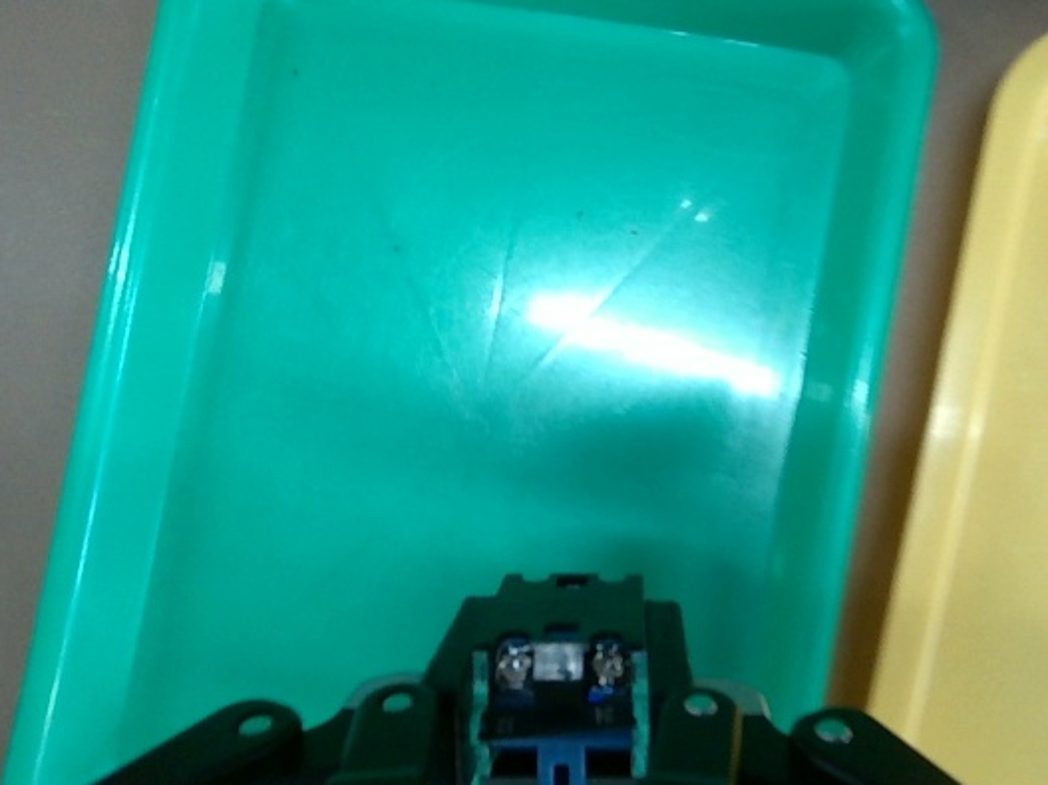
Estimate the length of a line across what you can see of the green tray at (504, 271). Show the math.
Actual size ≈ 24.9 cm
Edge pixels: (95, 336), (862, 469)
Size in pixels = √((862 − 95)² + (469 − 336)²) = 778 px
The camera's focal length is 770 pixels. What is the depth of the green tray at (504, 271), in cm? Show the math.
Distance from the camera = focal length × actual size / size in pixels = 770 × 24.9 / 778 = 24.6 cm
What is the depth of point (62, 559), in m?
0.248
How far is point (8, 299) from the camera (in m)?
0.278
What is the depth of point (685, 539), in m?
0.261
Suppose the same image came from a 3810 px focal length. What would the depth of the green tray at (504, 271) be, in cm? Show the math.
Distance from the camera = focal length × actual size / size in pixels = 3810 × 24.9 / 778 = 121.9 cm
